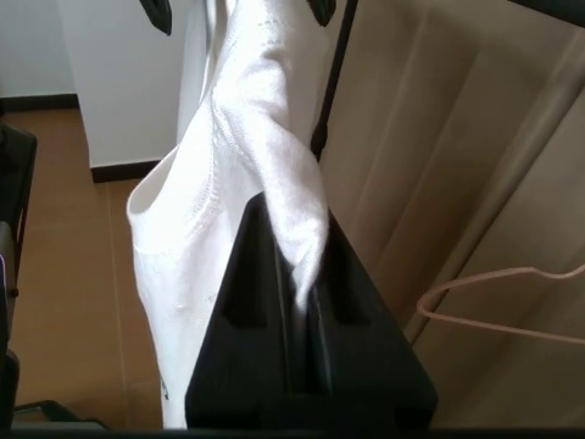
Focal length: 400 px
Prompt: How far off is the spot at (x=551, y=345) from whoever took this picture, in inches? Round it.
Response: 29

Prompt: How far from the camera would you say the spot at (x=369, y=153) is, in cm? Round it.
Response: 116

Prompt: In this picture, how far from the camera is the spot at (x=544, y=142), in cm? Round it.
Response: 68

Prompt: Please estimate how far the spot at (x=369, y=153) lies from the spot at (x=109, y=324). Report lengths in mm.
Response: 1144

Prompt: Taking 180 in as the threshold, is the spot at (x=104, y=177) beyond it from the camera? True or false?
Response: False.

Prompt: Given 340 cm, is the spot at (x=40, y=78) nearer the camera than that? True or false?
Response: True.

